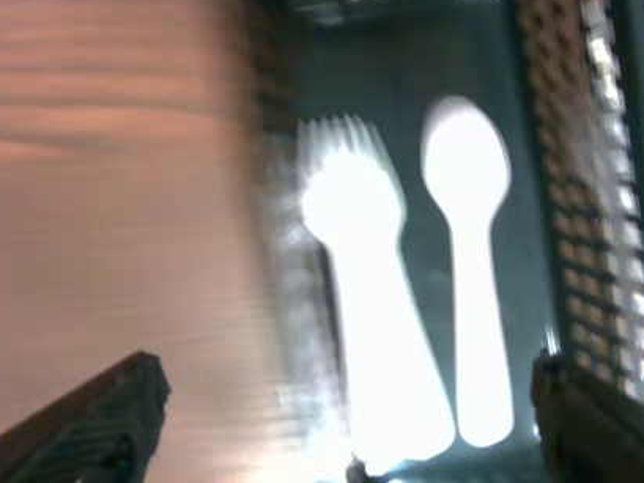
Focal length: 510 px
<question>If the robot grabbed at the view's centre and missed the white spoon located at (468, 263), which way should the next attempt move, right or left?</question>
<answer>right</answer>
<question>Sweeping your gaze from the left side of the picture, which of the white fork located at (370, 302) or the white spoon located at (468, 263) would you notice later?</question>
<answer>the white spoon</answer>
